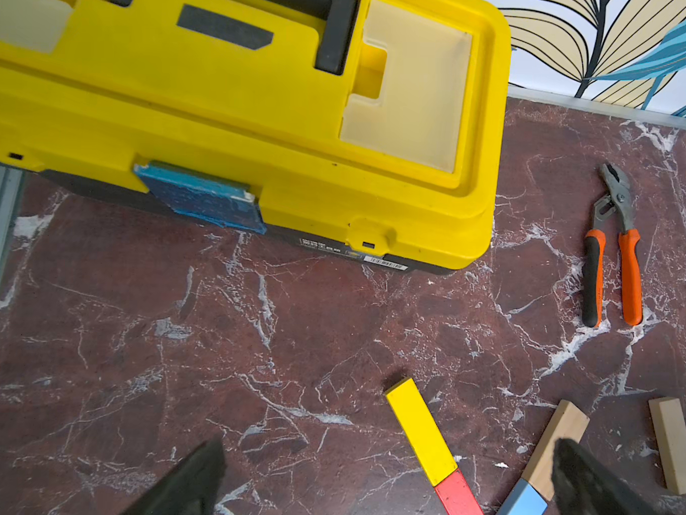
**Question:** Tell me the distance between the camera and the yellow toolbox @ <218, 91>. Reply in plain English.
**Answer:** That's 190 millimeters.

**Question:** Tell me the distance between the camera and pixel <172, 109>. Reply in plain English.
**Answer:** That's 189 millimeters.

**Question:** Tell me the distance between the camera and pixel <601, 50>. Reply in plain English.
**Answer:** That's 376 millimeters.

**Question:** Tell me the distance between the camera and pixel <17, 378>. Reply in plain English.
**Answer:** That's 320 millimeters.

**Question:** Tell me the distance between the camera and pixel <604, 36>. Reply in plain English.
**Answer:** That's 360 millimeters.

